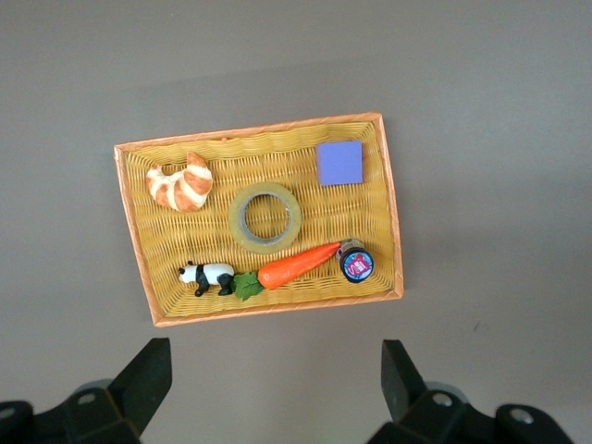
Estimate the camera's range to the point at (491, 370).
64.4 centimetres
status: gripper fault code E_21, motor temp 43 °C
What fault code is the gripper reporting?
The gripper is reporting fault code E_21.
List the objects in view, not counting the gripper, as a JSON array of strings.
["wicker basket", "croissant", "blue block", "roll of tape", "panda figurine", "carrot", "small dark jar"]
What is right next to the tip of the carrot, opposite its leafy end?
A small dark round jar.
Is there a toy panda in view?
Yes, there is.
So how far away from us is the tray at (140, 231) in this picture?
54.8 centimetres
